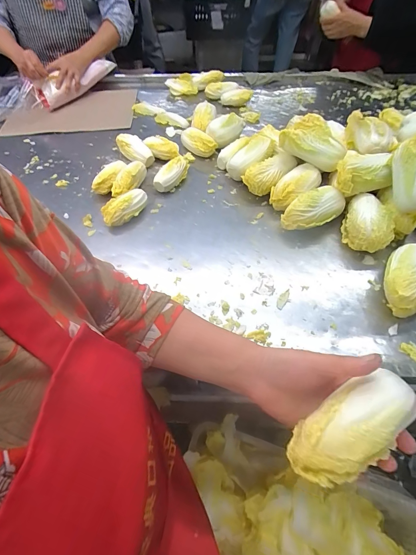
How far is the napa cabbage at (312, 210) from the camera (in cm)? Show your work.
Opposite edges: (280, 221), (344, 198)
True span ≈ 14.7 cm
Span in pixels = sqrt((344 - 280)^2 + (221 - 198)^2) = 68 px
Focal length ≈ 300 px
Distance = focal length * true span / span in pixels = 300 * 14.7 / 68 = 64.9 cm
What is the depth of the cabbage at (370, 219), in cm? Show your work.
Opposite edges: (367, 193), (367, 252)
True span ≈ 12.1 cm
Span in pixels = 252 - 193 = 59 px
Distance = focal length * true span / span in pixels = 300 * 12.1 / 59 = 61.5 cm
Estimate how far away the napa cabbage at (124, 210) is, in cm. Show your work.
Opposite edges: (102, 217), (147, 199)
True span ≈ 10.9 cm
Span in pixels = sqrt((147 - 102)^2 + (217 - 199)^2) = 48 px
Distance = focal length * true span / span in pixels = 300 * 10.9 / 48 = 68.1 cm
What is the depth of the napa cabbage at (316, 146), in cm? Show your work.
Opposite edges: (287, 124), (344, 156)
True span ≈ 15.1 cm
Span in pixels = sqrt((344 - 287)^2 + (156 - 124)^2) = 65 px
Distance = focal length * true span / span in pixels = 300 * 15.1 / 65 = 69.7 cm
